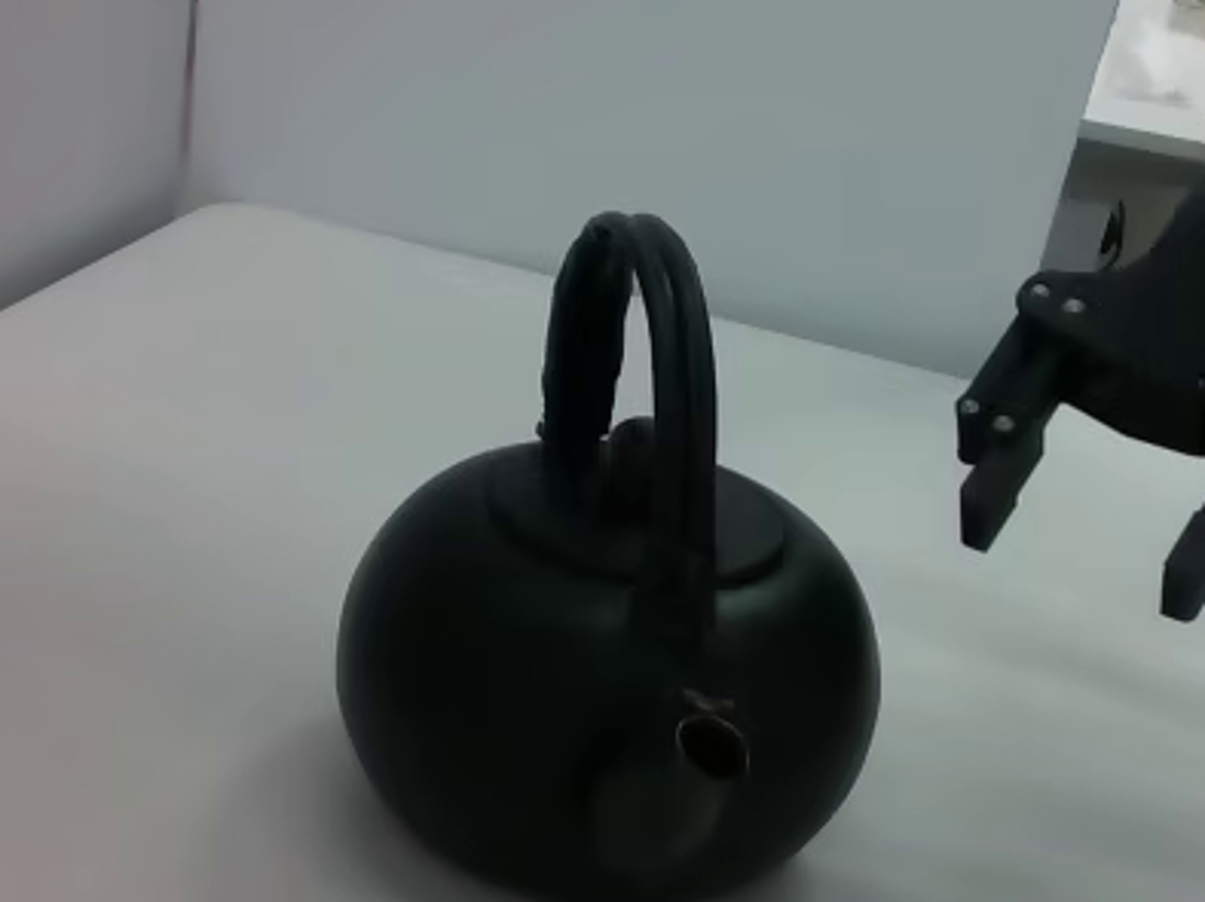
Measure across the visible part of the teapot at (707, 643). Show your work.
True size ≈ 12.6 cm
Endpoints: (447, 468), (866, 750)
Size in pixels = √((866 − 447)² + (750 − 468)²) = 505 px
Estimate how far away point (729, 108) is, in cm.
82.3
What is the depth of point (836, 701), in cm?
43.3
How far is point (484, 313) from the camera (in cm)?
80.6
